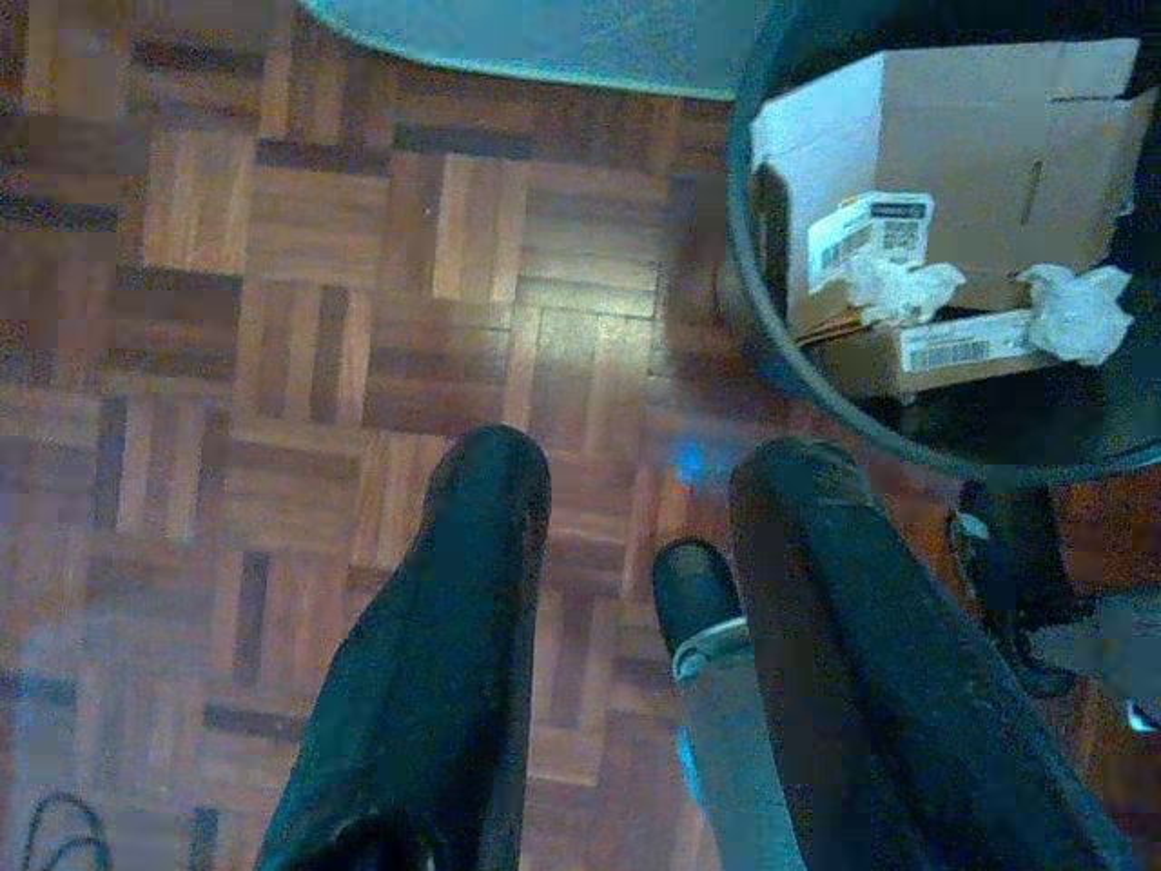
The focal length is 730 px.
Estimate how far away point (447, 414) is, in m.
0.630
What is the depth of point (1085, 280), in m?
0.418
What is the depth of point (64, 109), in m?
0.633
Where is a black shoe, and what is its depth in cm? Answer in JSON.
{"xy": [692, 588], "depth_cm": 58.6}
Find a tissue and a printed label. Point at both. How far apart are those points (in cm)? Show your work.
Tissue: pixel (1078, 325), depth ≈ 41.2 cm
Printed label: pixel (989, 336), depth ≈ 42.8 cm
Gap in the image plane ≈ 4.3 cm
Depth gap = 42.8 − 41.2 = 1.6 cm
Total distance = √(gap in the image plane² + depth gap²) = √(4.3² + 1.6²) = 4.6 cm
